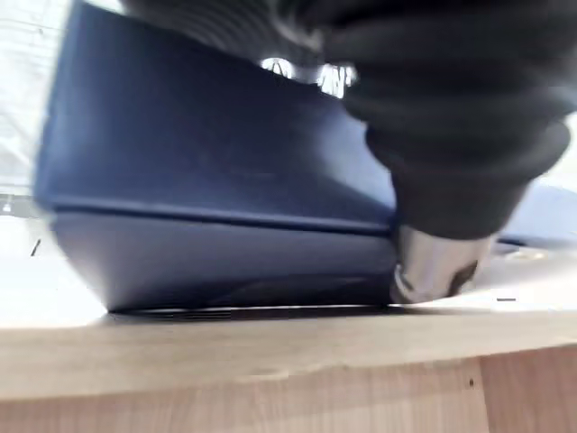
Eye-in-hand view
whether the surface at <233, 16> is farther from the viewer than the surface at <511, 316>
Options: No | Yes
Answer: No
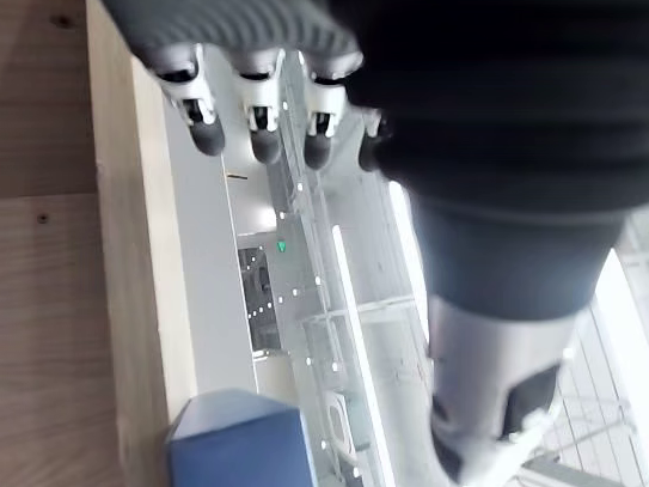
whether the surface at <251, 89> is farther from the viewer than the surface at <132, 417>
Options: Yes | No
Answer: Yes
